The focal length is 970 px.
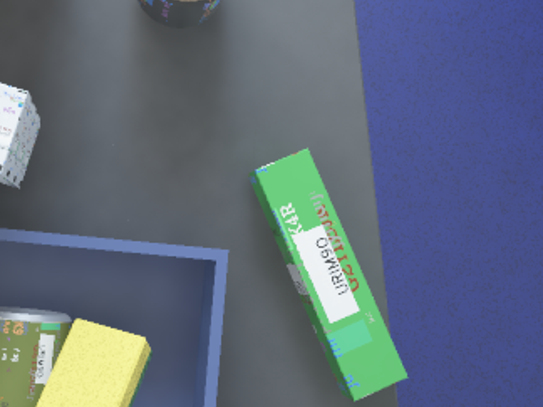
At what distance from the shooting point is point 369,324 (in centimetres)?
78.2

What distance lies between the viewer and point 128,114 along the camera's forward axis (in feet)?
2.61

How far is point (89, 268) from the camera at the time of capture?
0.78m

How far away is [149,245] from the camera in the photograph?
718 millimetres

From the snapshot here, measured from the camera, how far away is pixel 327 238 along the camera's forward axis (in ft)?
2.56

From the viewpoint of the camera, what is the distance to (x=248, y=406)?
80.1cm

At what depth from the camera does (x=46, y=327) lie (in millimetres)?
705

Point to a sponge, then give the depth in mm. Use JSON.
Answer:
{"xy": [91, 392], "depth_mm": 688}
